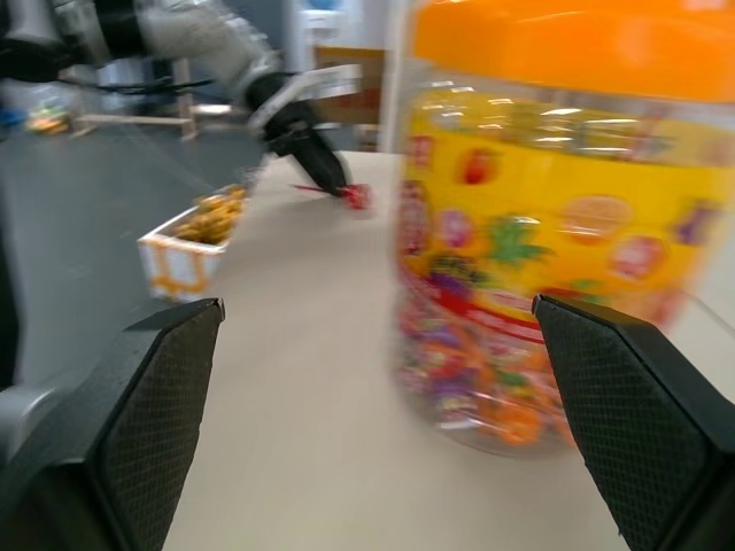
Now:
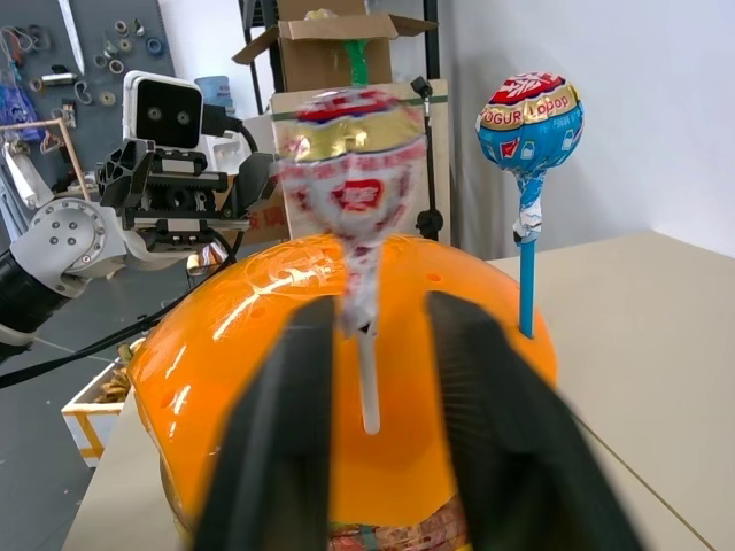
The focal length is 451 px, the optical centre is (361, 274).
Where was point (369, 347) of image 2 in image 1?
out of view
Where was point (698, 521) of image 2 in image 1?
out of view
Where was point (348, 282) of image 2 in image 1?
out of view
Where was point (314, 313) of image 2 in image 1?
on the gripper
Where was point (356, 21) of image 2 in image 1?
out of view
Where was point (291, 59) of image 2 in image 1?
out of view
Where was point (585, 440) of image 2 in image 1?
on the gripper
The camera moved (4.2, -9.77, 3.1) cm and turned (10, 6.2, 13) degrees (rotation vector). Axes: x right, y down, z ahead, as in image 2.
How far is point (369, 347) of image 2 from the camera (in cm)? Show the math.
Same point in image 1: out of view, so can't triangulate
Depth by eye ≈ 9.2 cm
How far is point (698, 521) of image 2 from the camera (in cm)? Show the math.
Same point in image 1: out of view, so can't triangulate
Depth by eye ≈ 27.9 cm
